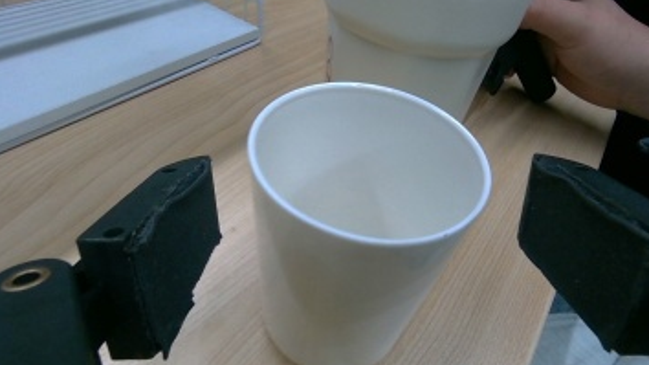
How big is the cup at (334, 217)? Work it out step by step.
Actual span ~ 10.4 cm
Edges: (266, 322), (413, 96)
Span in pixels = sqrt((413 - 266)**2 + (322 - 96)**2) = 270 px
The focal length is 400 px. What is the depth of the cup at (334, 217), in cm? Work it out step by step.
Depth = focal length * actual span / span in pixels = 400 * 10.4 / 270 = 15.4 cm
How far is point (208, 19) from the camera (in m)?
0.353
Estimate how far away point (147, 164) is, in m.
0.243
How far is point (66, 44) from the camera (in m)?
0.294
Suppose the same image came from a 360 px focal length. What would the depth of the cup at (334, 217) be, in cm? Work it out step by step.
Depth = focal length * actual span / span in pixels = 360 * 10.4 / 270 = 13.9 cm
